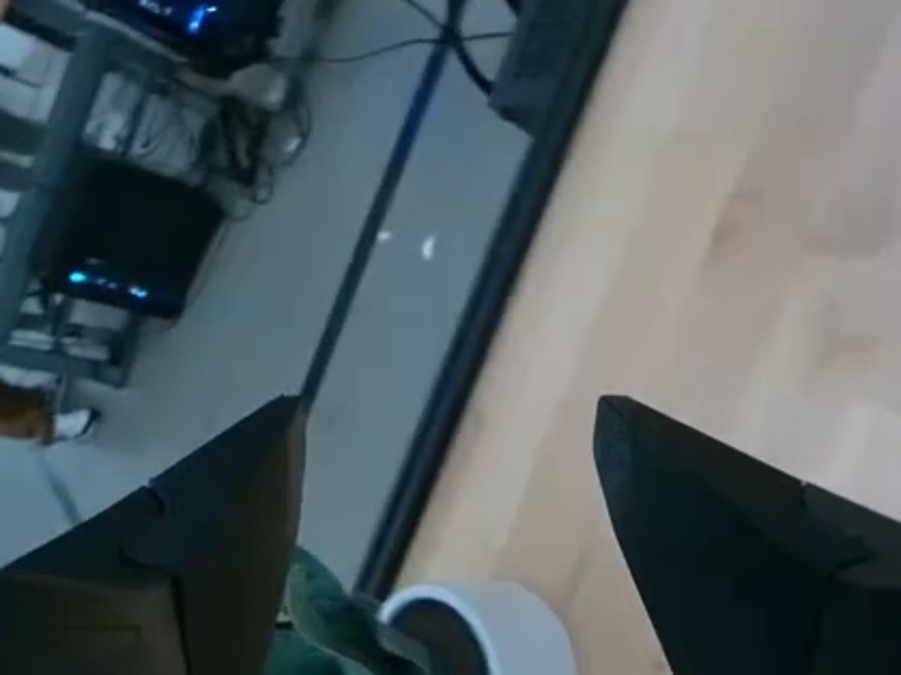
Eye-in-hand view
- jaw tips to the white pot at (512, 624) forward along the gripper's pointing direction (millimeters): 190
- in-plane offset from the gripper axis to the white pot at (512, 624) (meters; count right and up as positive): (0.05, -0.22)
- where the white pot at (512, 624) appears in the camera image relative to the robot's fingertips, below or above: below
